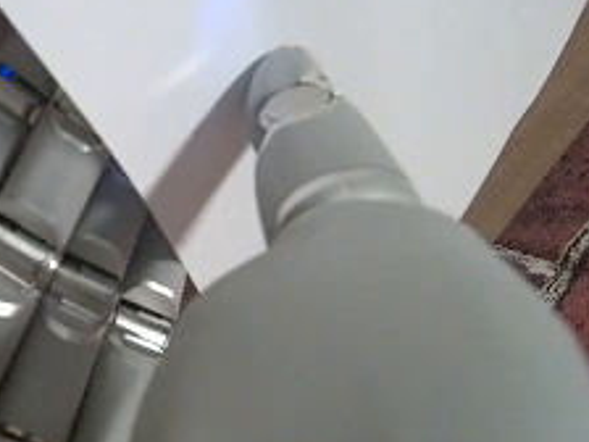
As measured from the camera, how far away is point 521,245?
1.854 ft

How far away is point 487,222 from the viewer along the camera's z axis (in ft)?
1.77

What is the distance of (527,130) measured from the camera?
537 mm

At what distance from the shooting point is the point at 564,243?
55.8 centimetres

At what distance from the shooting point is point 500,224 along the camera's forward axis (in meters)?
0.57

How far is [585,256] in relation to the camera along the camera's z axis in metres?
0.55
